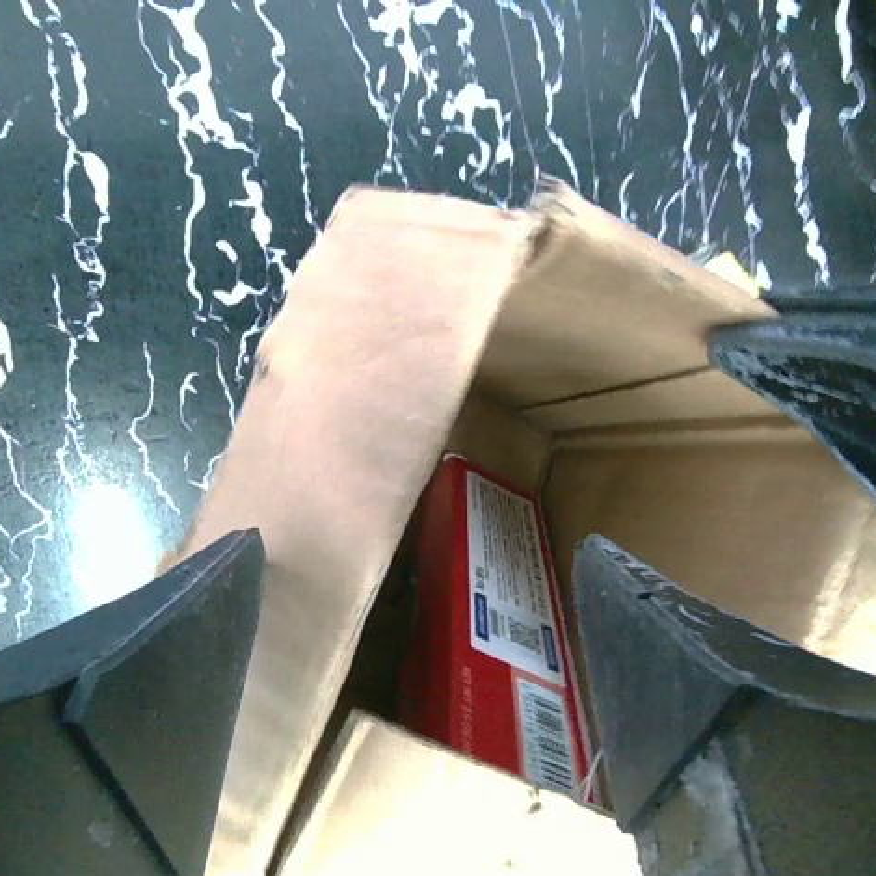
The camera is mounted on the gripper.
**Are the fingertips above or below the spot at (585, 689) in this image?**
Above

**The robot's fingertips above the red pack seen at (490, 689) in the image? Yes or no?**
Yes

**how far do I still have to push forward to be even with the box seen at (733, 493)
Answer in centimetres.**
Approximately 4.7 cm

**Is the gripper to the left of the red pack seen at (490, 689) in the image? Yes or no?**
Yes

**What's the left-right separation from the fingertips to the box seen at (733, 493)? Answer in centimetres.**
9.2 cm to the right

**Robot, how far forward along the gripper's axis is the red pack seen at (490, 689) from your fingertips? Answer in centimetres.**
Approximately 0.6 cm

